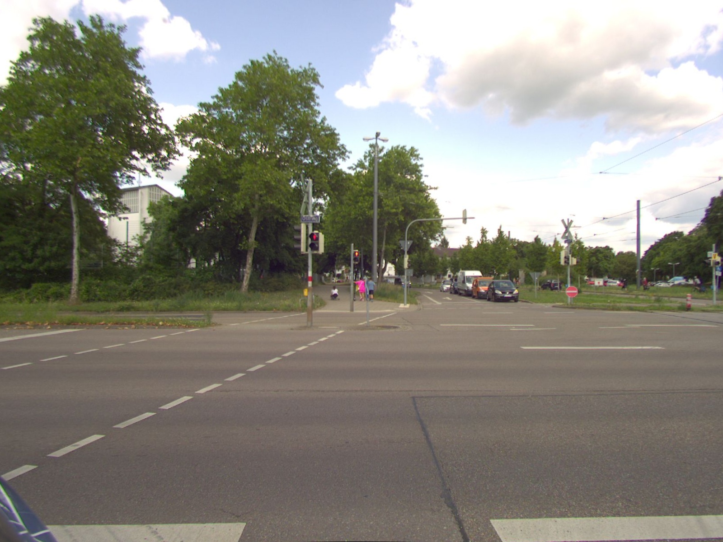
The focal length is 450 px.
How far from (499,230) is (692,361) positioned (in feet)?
128

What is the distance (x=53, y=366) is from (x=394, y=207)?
102 ft

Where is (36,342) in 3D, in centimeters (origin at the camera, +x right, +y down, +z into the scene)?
(-742, 158, 1031)

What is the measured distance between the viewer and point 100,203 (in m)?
29.9

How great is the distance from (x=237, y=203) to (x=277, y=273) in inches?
553

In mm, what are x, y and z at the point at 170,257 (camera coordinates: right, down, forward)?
(-14212, -1000, 33545)

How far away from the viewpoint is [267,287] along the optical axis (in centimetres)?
3462

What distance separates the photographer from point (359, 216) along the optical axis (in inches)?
1475

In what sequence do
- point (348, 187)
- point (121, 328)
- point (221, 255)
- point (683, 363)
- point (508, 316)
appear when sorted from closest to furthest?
1. point (683, 363)
2. point (121, 328)
3. point (508, 316)
4. point (348, 187)
5. point (221, 255)

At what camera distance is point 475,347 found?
9482mm

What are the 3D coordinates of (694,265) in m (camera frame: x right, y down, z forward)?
(53.30, -0.80, 72.12)

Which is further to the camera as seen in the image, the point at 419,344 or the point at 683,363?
the point at 419,344

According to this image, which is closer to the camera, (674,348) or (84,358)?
(84,358)

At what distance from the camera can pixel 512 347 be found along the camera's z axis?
952 cm

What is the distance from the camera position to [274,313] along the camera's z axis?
21132mm

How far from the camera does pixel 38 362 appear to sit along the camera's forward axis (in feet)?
25.9

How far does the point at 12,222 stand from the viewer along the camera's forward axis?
90.6 ft

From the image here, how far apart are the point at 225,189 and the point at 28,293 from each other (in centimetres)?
1250

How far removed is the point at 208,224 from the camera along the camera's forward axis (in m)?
32.9

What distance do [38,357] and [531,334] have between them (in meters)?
10.9

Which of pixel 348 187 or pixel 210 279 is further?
pixel 210 279

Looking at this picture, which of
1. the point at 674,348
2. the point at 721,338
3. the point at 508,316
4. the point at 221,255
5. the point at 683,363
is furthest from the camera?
the point at 221,255

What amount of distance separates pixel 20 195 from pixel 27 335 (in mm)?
18269
